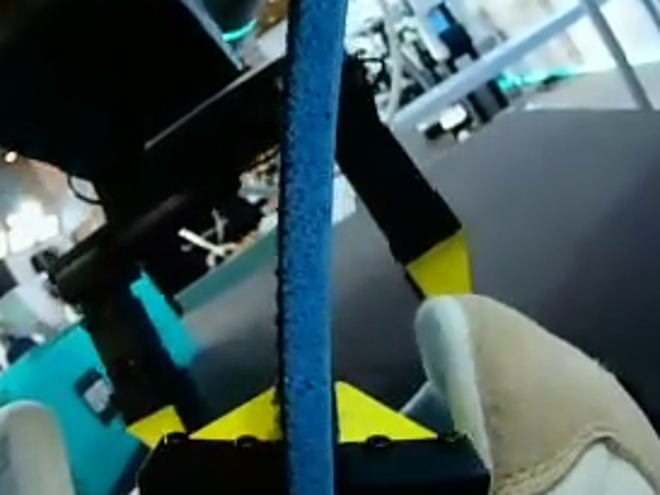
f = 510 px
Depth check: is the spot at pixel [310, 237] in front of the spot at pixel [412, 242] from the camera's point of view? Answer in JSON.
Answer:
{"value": true}
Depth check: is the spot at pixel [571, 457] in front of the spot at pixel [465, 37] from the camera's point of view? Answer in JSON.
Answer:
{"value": true}
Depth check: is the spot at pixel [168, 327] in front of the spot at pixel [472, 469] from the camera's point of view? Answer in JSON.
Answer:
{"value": false}
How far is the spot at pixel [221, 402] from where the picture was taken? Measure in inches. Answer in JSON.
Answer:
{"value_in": 19.4}
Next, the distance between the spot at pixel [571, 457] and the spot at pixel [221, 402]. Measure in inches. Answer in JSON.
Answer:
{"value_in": 17.8}
